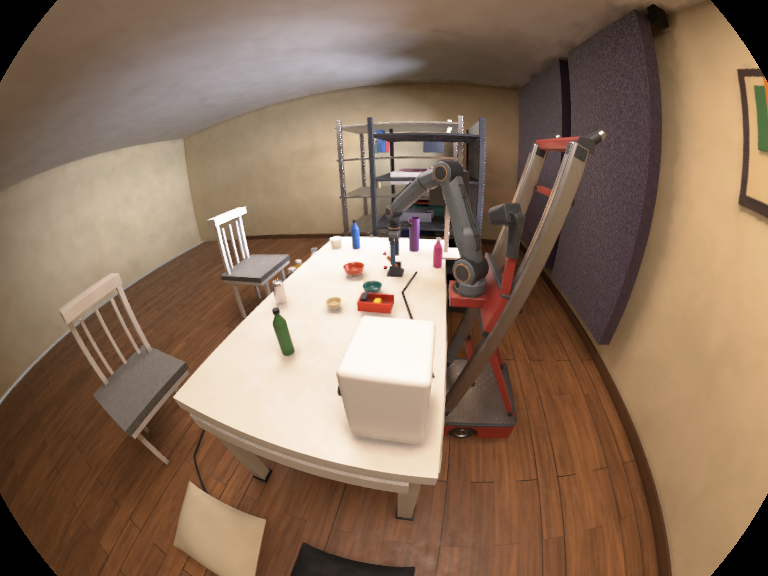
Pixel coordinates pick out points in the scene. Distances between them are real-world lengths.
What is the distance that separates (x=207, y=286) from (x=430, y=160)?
153.13 inches

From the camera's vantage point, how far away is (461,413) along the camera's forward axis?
1.28 m

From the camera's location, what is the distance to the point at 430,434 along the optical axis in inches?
25.07

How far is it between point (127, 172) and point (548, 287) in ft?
24.44

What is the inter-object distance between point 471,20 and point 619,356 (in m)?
2.84

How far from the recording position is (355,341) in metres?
0.60

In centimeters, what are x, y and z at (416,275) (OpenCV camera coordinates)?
(18.7, -7.2, 150.2)

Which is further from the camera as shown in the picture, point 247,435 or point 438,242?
point 438,242

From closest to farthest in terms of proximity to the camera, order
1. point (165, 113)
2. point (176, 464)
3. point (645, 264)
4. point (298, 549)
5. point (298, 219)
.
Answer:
point (298, 549) < point (176, 464) < point (645, 264) < point (165, 113) < point (298, 219)

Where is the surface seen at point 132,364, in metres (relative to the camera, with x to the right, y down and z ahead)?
(-1.655, 0.503, 1.108)

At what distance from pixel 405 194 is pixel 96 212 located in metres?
5.54

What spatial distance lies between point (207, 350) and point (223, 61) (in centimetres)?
282.9

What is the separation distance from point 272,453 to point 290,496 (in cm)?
72.4

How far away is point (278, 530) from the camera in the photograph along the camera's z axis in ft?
2.70

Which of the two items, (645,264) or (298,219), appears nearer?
(645,264)

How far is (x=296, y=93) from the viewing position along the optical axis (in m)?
3.29

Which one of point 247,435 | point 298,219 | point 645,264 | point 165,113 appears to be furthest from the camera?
point 298,219

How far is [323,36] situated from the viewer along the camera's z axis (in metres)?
1.53

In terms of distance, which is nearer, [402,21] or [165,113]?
[402,21]

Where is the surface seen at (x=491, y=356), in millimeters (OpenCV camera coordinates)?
(459, 292, 1031)

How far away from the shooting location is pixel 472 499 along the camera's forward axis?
3.195 feet

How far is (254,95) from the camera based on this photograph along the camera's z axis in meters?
2.90

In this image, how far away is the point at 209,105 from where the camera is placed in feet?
8.85
